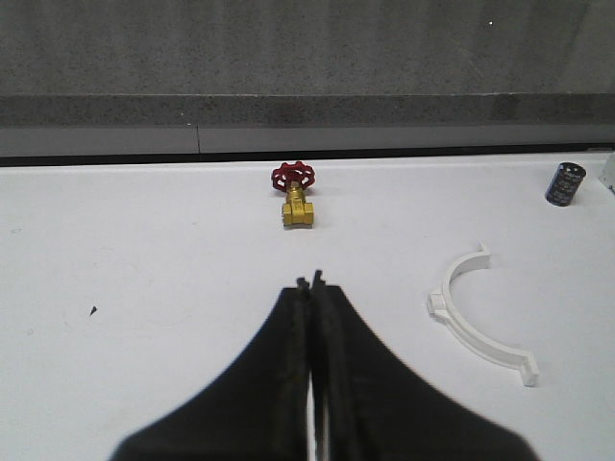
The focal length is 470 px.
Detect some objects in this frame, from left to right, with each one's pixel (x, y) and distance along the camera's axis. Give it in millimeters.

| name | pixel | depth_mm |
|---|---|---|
| brass valve with red handle | [292, 180] | 555 |
| white curved plastic part | [440, 305] | 438 |
| black cylinder | [568, 177] | 552 |

